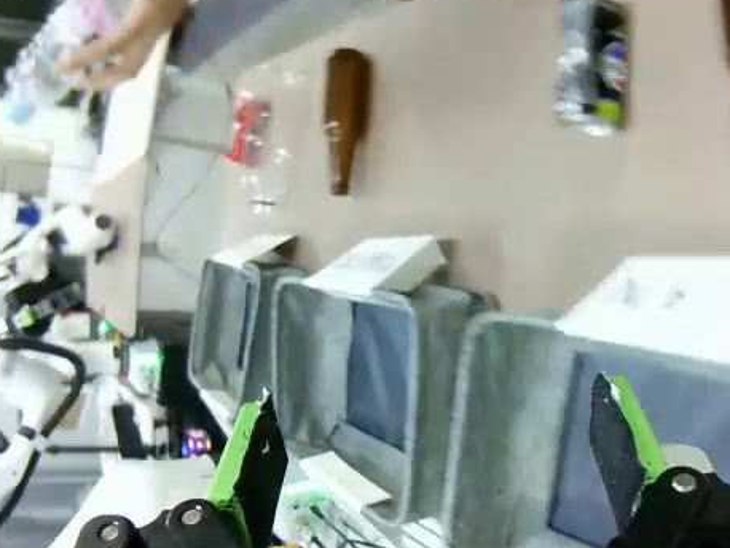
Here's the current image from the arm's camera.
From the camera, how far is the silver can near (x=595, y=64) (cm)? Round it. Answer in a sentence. Measured from the camera, the silver can near (x=595, y=64) is 40 centimetres away.
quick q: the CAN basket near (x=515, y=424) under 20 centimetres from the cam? No.
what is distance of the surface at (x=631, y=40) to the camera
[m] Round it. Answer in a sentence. The distance between the lens and the surface at (x=631, y=40) is 0.41 metres.
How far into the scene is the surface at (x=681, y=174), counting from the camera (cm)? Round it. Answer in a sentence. The distance from the camera to the surface at (x=681, y=174) is 37 centimetres.
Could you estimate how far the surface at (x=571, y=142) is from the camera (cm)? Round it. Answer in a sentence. The range from the camera to the surface at (x=571, y=142) is 46 centimetres.
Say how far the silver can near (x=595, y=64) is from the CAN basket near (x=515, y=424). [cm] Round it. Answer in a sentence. The silver can near (x=595, y=64) and the CAN basket near (x=515, y=424) sit about 28 centimetres from each other.
